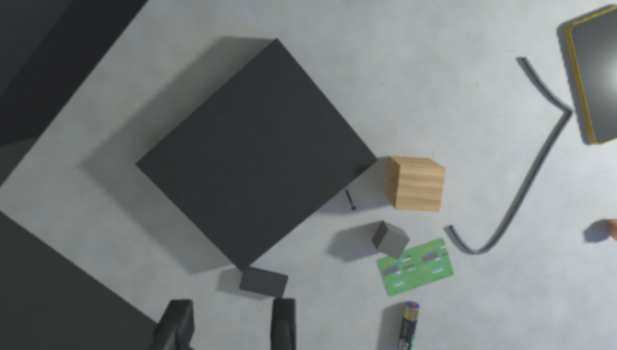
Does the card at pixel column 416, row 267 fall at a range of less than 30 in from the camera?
Yes
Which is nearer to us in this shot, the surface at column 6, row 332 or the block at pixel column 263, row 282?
block at pixel column 263, row 282
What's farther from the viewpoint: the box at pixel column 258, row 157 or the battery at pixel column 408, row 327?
battery
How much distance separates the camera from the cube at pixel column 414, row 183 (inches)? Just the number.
16.9
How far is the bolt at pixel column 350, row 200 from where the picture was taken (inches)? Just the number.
18.8
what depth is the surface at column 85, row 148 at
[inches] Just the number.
17.6
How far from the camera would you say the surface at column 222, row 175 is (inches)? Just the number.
17.2
